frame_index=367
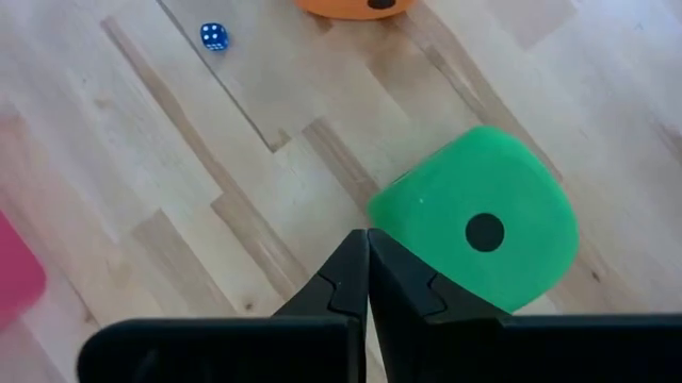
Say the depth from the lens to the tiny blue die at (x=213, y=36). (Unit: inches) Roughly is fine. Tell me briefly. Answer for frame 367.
Estimated at 9 inches.
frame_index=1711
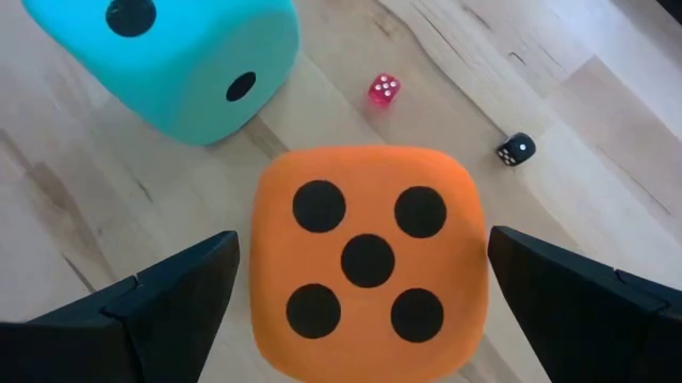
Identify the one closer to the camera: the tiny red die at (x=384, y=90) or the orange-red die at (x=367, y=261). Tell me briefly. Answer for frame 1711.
The orange-red die, it seems.
